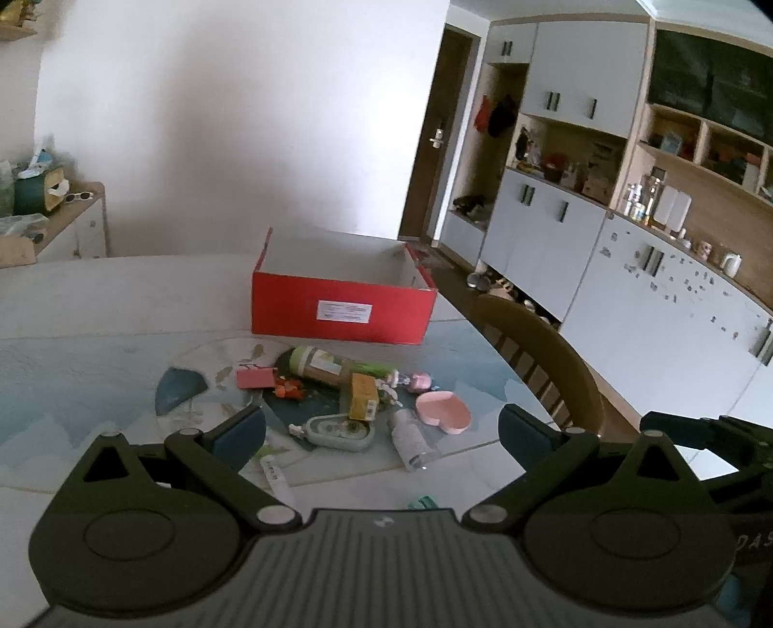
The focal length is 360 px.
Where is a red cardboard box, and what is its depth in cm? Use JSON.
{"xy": [318, 284], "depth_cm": 49.2}
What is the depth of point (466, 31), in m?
2.197
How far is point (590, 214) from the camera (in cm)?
179.7
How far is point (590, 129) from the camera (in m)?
1.703
